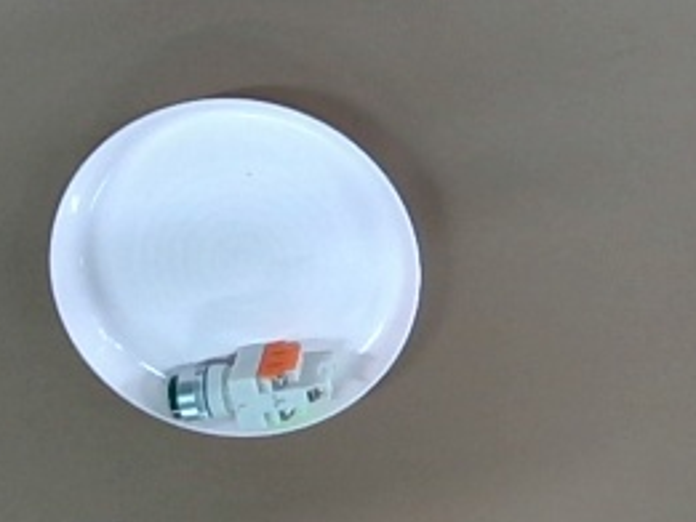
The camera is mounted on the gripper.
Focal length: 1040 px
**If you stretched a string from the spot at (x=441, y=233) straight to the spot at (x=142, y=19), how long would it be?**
18.1 centimeters

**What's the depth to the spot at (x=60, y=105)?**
53.0 centimeters

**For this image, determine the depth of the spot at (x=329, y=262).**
54.2 centimeters

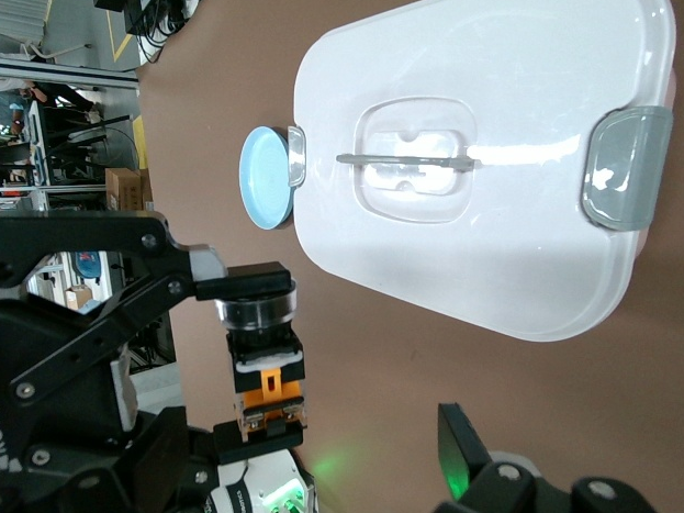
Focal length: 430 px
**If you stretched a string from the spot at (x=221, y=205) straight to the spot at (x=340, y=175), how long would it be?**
64.0 centimeters

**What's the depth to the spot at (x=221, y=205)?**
98.7 centimeters

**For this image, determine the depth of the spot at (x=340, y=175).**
41.3 centimeters

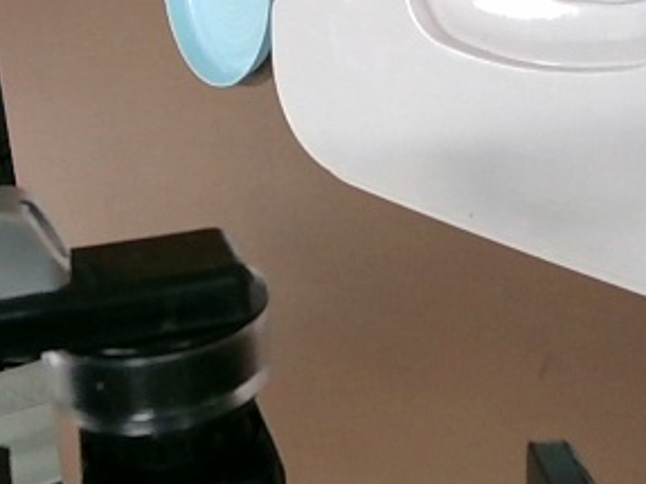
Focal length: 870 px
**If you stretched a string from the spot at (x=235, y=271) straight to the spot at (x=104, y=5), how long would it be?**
89.0 centimeters

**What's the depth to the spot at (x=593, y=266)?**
30.6 centimeters

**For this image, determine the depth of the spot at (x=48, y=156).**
123.5 centimeters

